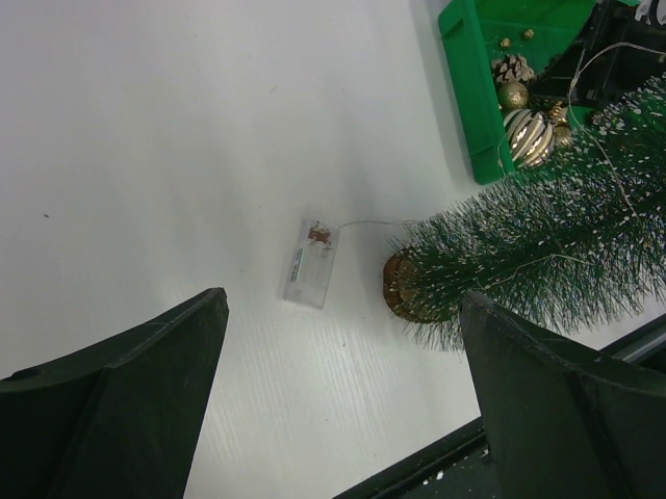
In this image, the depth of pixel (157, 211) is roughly 33.3 cm.
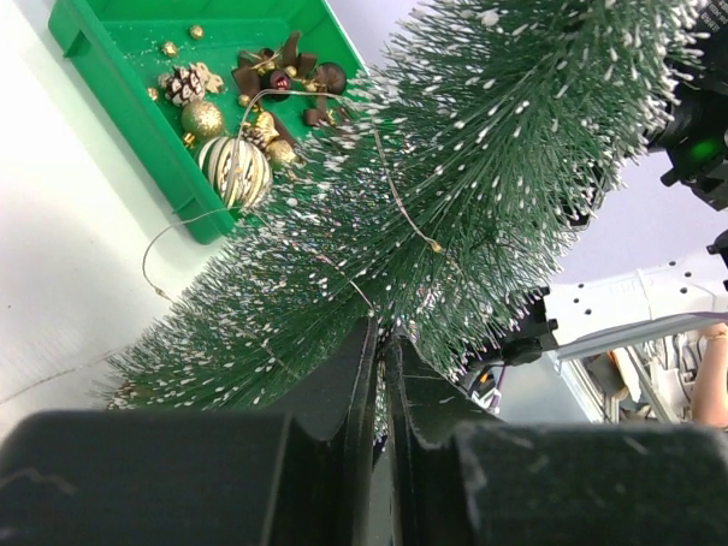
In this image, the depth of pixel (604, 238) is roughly 80.8 cm.
